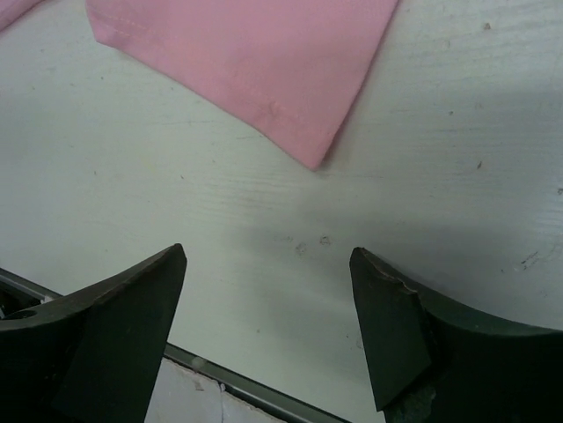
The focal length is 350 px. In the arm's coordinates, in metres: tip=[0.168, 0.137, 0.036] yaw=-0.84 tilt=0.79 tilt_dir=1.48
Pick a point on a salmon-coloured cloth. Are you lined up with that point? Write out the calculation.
Salmon-coloured cloth: pixel (280, 63)
Going straight down, the gripper lands at: (298, 236)
Offset right in the image: about -0.011 m
Offset up in the image: about 0.078 m
Image right, in the arm's axes = (cos(yaw), sin(yaw)) = (cos(-0.84), sin(-0.84)) = (0.667, -0.745)
Image up, in the arm's axes = (-sin(yaw), cos(yaw)) = (0.745, 0.667)
Move = offset right * image right + offset up * image up = -0.011 * (0.667, -0.745) + 0.078 * (0.745, 0.667) = (0.051, 0.060) m
Goal = tip + move = (0.168, 0.137) + (0.051, 0.060) = (0.219, 0.197) m
Distance to move = sqrt(0.051^2 + 0.060^2) = 0.079 m
Lined up (within 0.02 m)? 0.079 >= 0.02, so no
